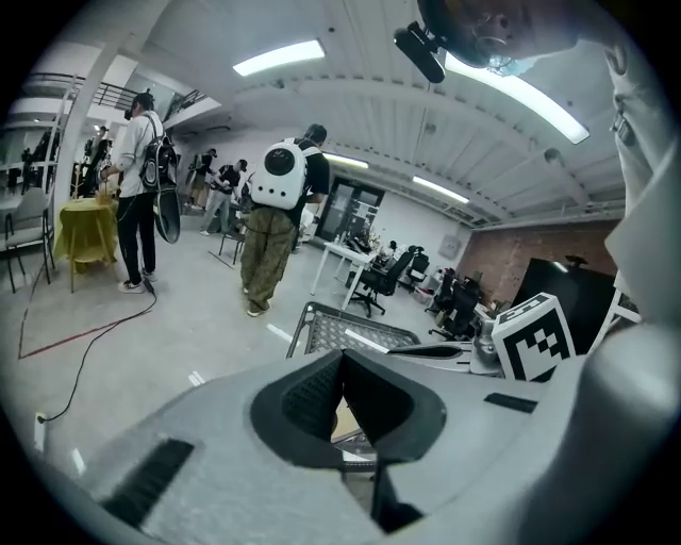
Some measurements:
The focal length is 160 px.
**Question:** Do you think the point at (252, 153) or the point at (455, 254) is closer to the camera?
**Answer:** the point at (252, 153)

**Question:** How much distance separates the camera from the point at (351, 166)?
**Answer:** 3.75m

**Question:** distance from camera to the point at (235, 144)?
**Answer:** 3.01m

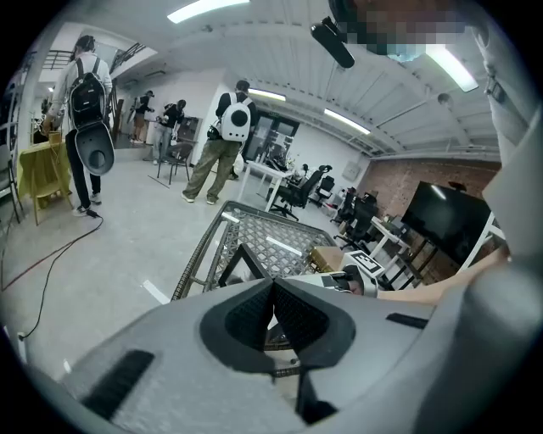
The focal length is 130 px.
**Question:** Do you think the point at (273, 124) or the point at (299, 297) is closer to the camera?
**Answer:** the point at (299, 297)

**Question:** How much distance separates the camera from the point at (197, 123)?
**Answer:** 2.46m

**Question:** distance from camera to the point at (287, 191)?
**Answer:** 2.03m

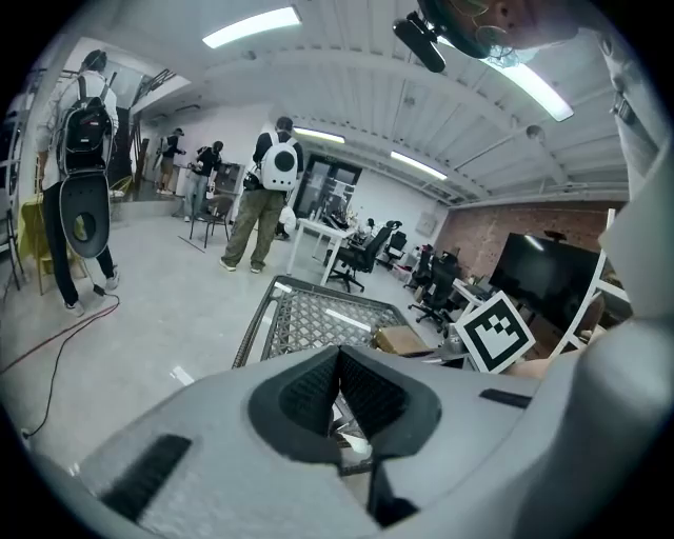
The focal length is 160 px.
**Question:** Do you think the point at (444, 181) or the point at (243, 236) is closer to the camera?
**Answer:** the point at (243, 236)

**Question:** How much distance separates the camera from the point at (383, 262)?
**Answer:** 4.71m

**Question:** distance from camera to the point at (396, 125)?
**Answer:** 2.07m

